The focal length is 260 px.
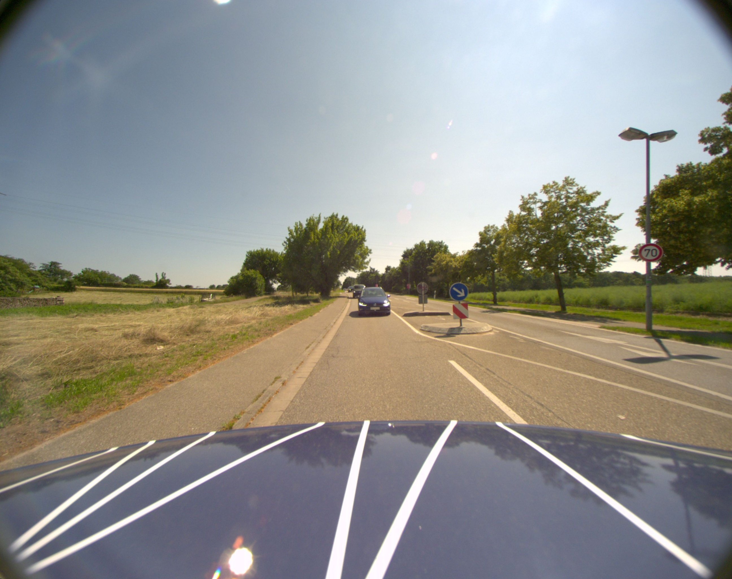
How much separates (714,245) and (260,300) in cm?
5111

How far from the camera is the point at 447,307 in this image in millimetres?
19449

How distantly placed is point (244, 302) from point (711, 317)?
52613mm

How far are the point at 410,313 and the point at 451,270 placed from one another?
69.4 feet

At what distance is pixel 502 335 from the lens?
8486 millimetres

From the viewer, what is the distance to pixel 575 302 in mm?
24893

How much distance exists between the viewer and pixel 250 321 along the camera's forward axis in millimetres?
12363

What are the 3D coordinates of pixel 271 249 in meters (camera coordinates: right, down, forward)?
(-24.70, -11.09, 66.02)

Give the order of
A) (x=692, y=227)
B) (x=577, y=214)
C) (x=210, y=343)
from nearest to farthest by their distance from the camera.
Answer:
(x=210, y=343) → (x=692, y=227) → (x=577, y=214)

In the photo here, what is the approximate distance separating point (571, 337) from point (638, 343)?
141 centimetres

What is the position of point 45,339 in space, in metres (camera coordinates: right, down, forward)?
(-10.56, 1.55, 8.43)

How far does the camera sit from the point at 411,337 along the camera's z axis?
855 centimetres

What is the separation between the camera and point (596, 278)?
51.6ft

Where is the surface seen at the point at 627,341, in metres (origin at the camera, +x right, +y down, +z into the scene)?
(7.31, 1.38, 7.21)

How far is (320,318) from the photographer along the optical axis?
13488 mm

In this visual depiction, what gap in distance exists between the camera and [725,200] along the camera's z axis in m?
8.24

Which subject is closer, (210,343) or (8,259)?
(210,343)

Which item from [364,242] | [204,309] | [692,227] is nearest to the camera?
[692,227]

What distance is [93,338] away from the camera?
30.2 ft

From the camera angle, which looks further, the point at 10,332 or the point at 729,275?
the point at 10,332

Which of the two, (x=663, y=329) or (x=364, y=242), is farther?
(x=364, y=242)

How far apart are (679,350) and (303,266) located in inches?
1607

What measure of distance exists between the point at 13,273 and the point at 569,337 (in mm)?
115317
